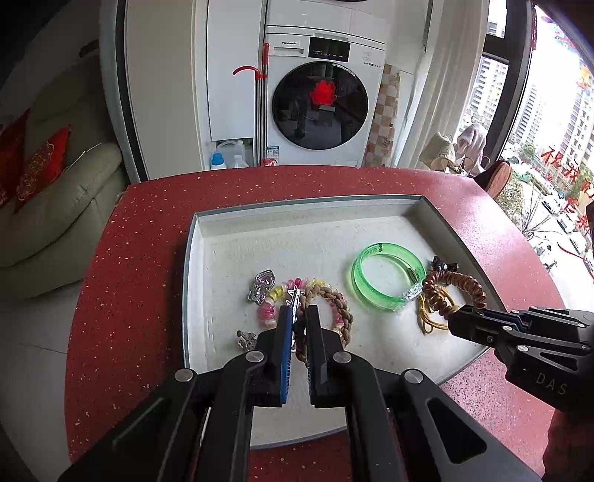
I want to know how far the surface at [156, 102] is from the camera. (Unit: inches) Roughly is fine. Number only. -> 22
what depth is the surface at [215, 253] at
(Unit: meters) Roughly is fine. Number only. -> 0.23
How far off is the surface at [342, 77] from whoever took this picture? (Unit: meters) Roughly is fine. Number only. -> 0.85
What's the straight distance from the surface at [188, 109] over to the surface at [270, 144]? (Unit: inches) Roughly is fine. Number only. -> 21
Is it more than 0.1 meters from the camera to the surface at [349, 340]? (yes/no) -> Yes.
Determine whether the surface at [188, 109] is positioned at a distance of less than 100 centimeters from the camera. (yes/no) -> Yes.
